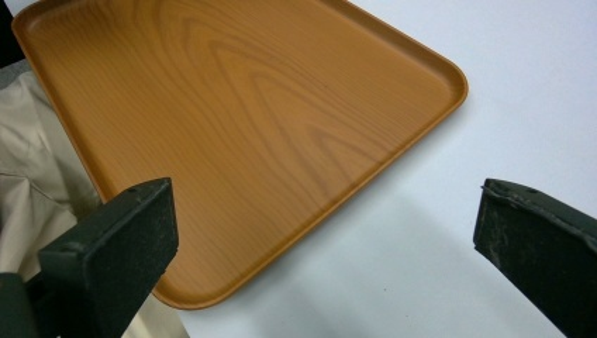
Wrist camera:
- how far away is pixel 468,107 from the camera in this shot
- Approximately 23.4 centimetres.
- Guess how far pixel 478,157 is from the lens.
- It's about 21.0 centimetres away.
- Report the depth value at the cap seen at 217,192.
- I can't find the cap in this picture.
